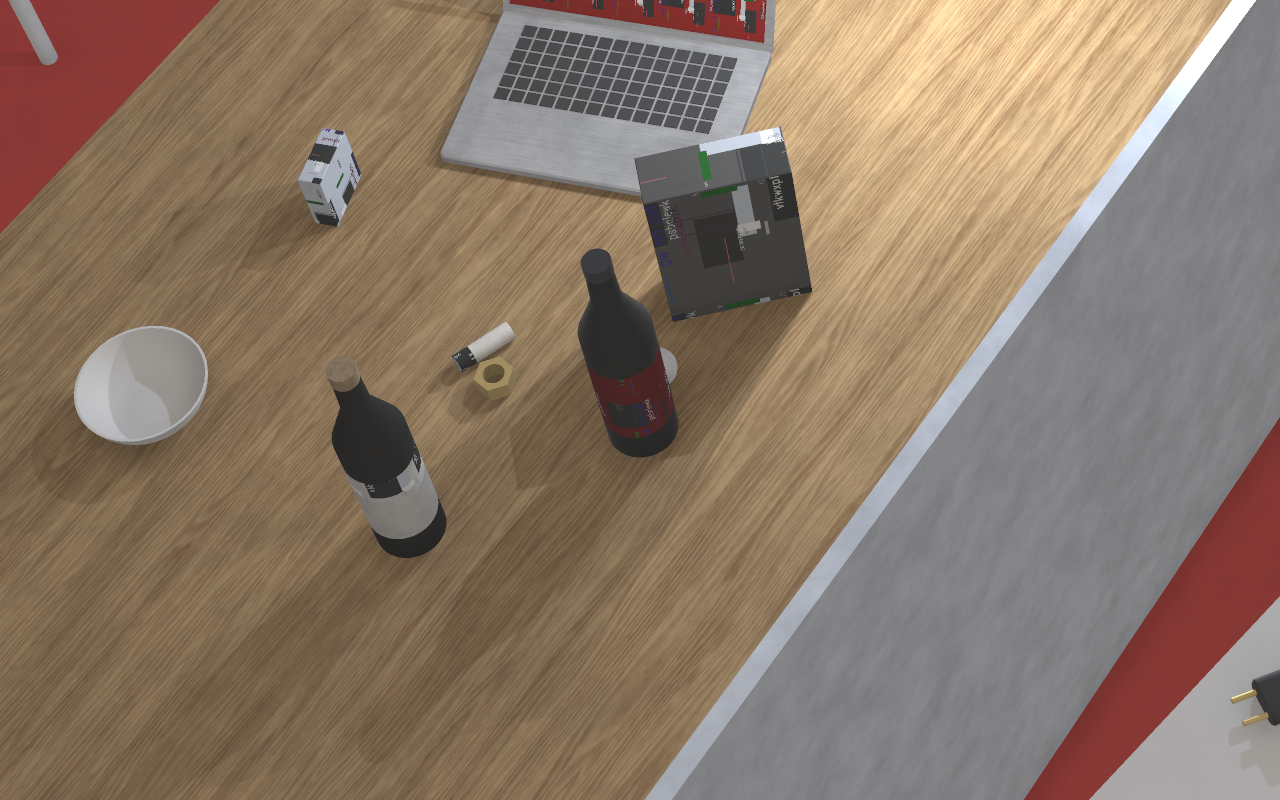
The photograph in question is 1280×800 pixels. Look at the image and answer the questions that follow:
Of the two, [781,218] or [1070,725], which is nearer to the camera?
[781,218]

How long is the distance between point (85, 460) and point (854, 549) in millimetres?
961

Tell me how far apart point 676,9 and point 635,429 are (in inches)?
22.78

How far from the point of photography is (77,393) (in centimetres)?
290.8

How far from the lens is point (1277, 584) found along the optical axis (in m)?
3.364

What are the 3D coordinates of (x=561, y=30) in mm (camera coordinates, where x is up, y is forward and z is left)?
(432, 3131, 92)

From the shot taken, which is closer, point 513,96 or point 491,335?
point 491,335

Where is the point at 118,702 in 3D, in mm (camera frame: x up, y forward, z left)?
(-310, 2745, 534)

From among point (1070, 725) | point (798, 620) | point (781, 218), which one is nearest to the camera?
point (798, 620)

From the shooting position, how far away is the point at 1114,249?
103.11 inches

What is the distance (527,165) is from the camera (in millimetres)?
3030

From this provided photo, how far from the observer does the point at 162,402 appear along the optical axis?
9.639ft

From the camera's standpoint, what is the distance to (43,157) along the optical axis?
13.342 feet

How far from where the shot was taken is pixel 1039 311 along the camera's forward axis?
8.247ft

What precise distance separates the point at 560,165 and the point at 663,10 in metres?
0.228

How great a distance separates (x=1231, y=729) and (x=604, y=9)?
4.848ft

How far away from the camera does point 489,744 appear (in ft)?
8.708
